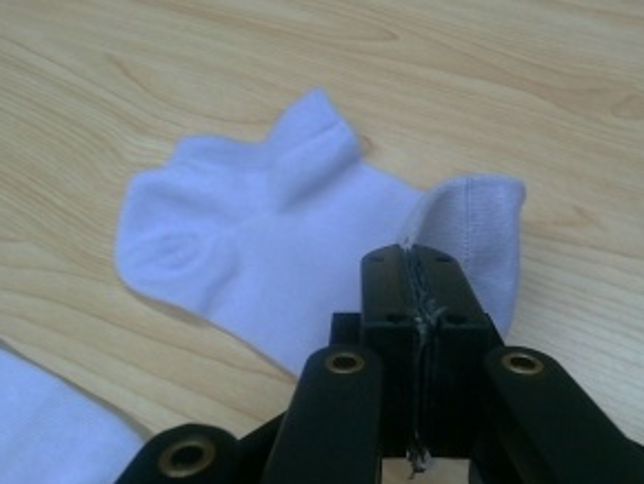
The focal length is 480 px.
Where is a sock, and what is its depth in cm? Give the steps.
Pixel: (254, 220)
Edges: (187, 310), (350, 128)
Span in the image = √((350 - 187)² + (310 - 128)²) = 244 px
Physical span ≈ 8.9 cm
Depth = focal length · physical span / span in the image = 480 · 8.9 / 244 = 17.5 cm
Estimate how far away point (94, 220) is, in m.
0.188
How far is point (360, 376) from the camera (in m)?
0.069
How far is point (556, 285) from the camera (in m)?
0.164
